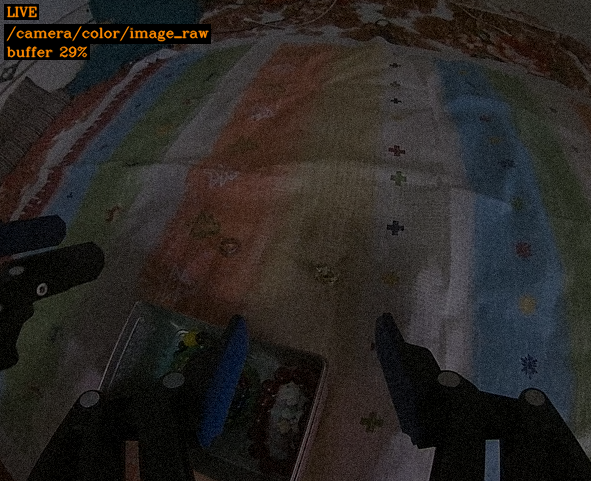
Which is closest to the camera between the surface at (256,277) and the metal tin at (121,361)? metal tin at (121,361)
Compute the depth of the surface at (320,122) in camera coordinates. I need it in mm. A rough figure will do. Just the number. 368
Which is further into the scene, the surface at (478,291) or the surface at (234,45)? surface at (234,45)
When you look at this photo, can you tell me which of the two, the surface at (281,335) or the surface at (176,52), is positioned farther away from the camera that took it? surface at (176,52)
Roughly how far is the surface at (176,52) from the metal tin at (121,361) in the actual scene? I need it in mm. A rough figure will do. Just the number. 745
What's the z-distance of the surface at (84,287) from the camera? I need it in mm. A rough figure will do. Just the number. 266
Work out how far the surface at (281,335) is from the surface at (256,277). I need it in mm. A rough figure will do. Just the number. 58
